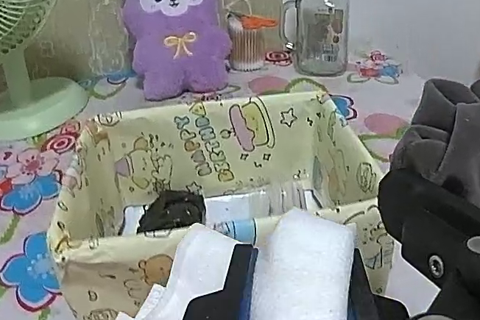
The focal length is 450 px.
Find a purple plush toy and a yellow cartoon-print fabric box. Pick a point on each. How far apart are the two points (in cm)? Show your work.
Purple plush toy: at (170, 7), depth ≈ 57.9 cm
Yellow cartoon-print fabric box: at (223, 147), depth ≈ 36.3 cm
Difference across the image ≈ 21.5 cm
Depth difference = 57.9 - 36.3 = 21.6 cm
Straight-line distance = √(difference across the image² + depth difference²) = √(21.5² + 21.6²) = 30.5 cm
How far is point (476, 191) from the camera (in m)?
0.112
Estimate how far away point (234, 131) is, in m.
0.360
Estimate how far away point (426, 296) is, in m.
0.300
